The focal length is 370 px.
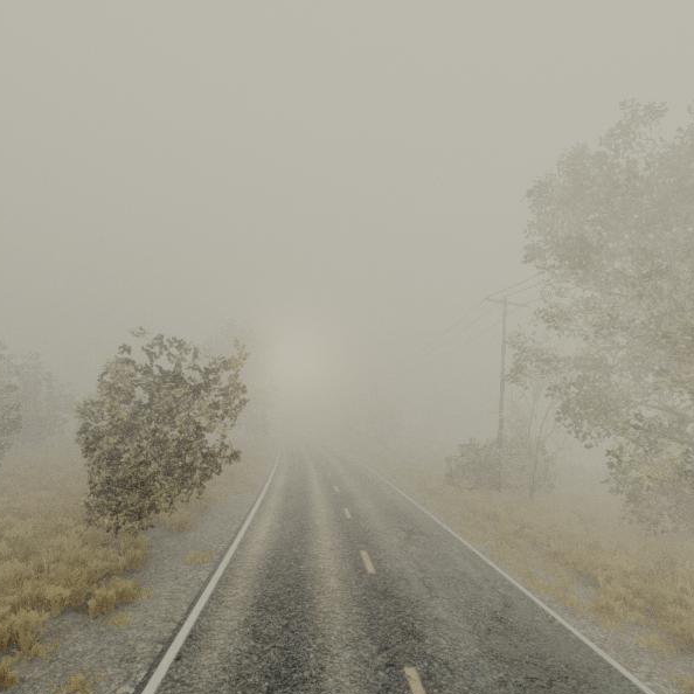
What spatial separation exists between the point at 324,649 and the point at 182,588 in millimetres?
3953

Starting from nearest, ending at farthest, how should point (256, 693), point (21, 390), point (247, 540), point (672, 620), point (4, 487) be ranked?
point (256, 693) → point (672, 620) → point (247, 540) → point (4, 487) → point (21, 390)

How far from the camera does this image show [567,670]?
237 inches

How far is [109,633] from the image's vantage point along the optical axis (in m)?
6.39

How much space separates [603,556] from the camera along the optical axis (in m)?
11.5

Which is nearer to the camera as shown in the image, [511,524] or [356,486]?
[511,524]

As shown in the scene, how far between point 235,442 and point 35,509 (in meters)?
32.3

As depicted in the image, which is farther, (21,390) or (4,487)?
(21,390)

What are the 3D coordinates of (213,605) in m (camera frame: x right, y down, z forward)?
(-2.61, 5.05, 7.23)

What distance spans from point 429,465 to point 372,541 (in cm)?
2373

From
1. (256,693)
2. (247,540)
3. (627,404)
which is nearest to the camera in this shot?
(256,693)

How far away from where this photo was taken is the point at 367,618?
6.97 metres

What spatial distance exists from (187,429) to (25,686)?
505 centimetres

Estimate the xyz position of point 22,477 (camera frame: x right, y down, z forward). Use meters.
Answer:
(-15.44, 6.25, 17.50)

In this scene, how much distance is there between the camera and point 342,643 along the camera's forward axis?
616 centimetres

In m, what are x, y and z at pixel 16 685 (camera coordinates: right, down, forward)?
(-4.57, 4.69, 5.10)

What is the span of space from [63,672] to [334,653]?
398cm

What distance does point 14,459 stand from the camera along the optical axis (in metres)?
20.4

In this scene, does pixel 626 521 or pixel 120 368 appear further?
pixel 626 521

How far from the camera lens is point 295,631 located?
6429 millimetres

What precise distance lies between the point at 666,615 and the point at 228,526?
11.9 meters

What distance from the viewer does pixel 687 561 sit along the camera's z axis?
11136 millimetres

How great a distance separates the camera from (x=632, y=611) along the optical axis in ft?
28.0
